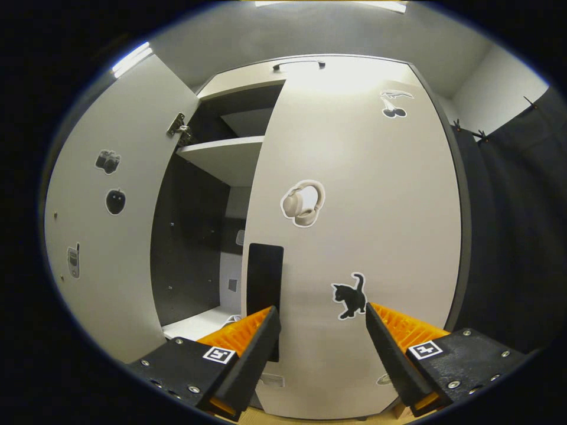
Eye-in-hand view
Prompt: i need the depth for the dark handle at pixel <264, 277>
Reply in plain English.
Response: Somewhere near 16.2 centimetres.

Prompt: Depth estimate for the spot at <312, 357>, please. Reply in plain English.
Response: I'd estimate 16.3 centimetres.

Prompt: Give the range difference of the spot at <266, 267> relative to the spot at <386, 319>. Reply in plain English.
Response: By about 6.4 centimetres.

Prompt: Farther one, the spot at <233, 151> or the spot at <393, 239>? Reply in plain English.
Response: Looks like the spot at <233, 151>.

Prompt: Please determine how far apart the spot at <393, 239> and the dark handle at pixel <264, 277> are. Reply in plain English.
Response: Looks like 13.9 centimetres.

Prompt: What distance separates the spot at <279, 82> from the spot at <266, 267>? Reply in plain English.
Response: It's about 38.5 centimetres.

